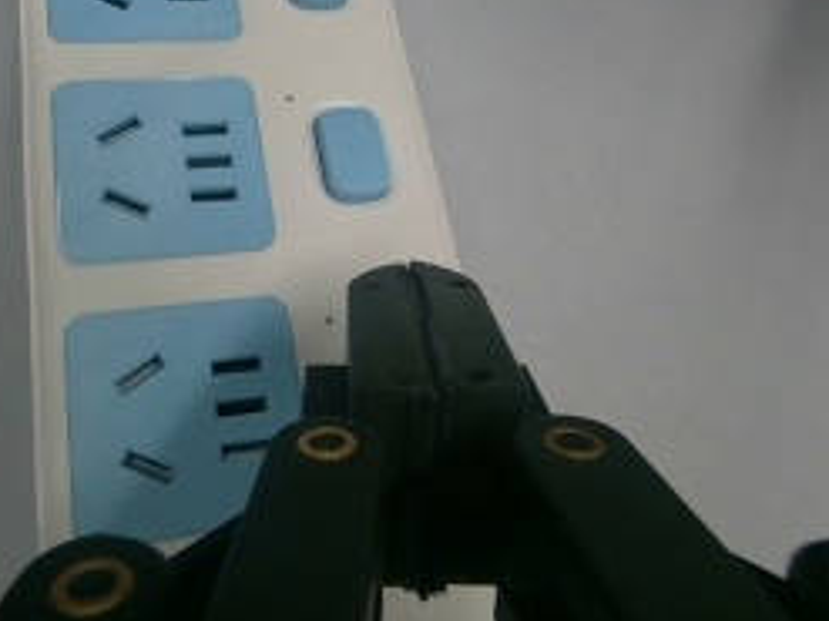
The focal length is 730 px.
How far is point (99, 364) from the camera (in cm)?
11.0
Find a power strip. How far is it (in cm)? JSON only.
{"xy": [233, 179], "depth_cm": 12.5}
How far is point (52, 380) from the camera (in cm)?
10.9
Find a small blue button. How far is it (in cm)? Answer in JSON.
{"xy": [347, 125], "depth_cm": 13.3}
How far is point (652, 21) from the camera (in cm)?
20.1
